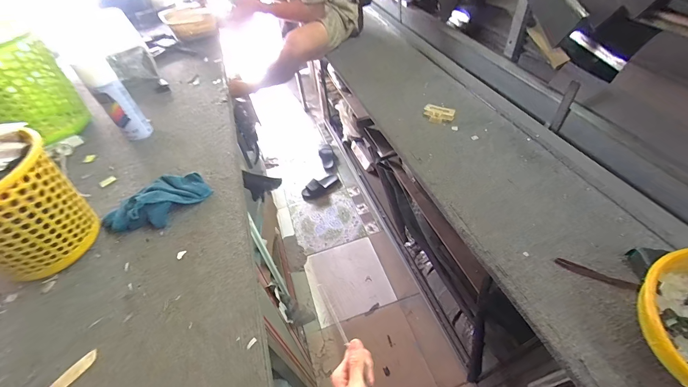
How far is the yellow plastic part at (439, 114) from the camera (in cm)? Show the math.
Edges: (423, 110), (454, 117)
True size ≈ 9.5 cm
Apparent size = √((454 - 423)² + (117 - 110)²) = 32 px
Focal length ≈ 290 px
Depth = focal length · true size / apparent size = 290 · 9.5 / 32 = 86.1 cm
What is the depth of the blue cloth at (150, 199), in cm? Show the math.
Edges: (111, 232), (199, 174)
True size ≈ 20.9 cm
Apparent size = √((199 - 111)² + (232 - 174)²) = 105 px
Depth = focal length · true size / apparent size = 290 · 20.9 / 105 = 57.7 cm
